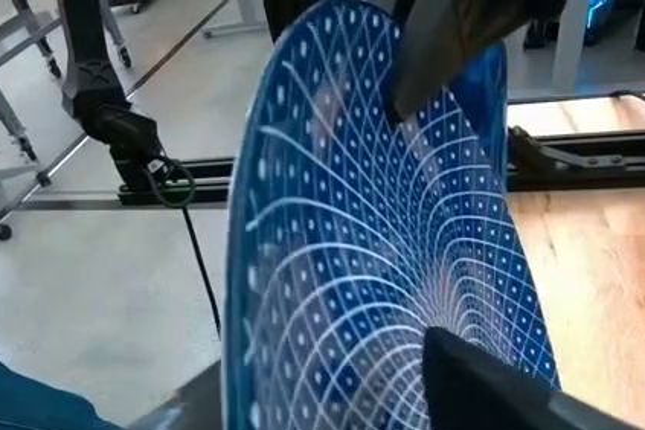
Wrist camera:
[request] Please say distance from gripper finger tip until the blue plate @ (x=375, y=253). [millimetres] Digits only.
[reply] 33
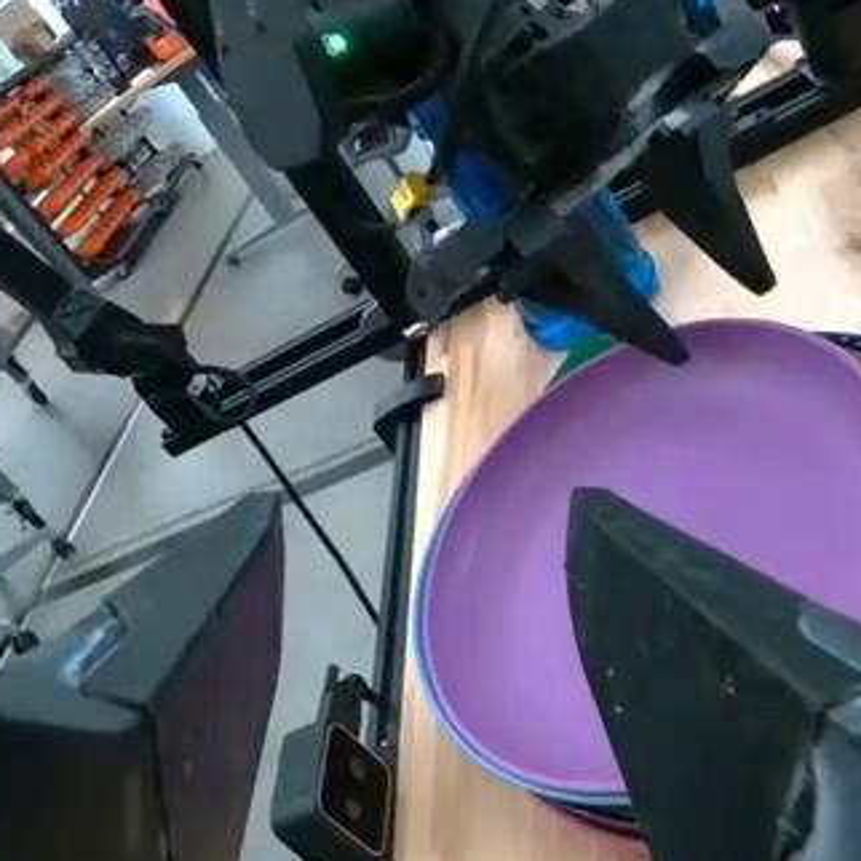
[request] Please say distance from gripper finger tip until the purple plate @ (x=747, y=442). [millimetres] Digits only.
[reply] 260
